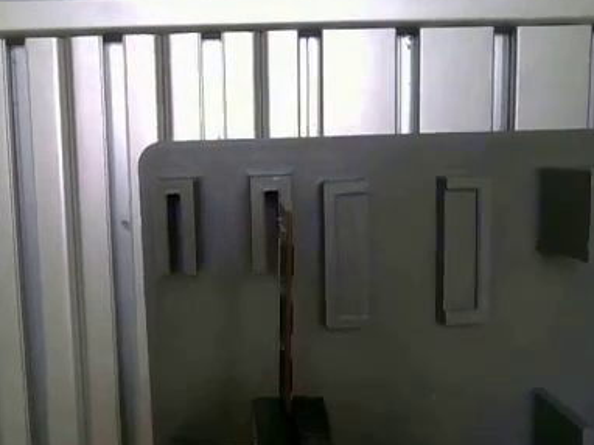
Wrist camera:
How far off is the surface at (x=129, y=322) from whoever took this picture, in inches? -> roughly 10.1 inches
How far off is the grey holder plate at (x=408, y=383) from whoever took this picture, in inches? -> roughly 10.2 inches
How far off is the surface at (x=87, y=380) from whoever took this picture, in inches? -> roughly 10.1 inches
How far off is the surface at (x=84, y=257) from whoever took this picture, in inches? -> roughly 9.9 inches
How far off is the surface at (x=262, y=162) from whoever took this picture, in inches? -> roughly 9.6 inches
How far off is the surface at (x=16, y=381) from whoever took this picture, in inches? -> roughly 10.0 inches
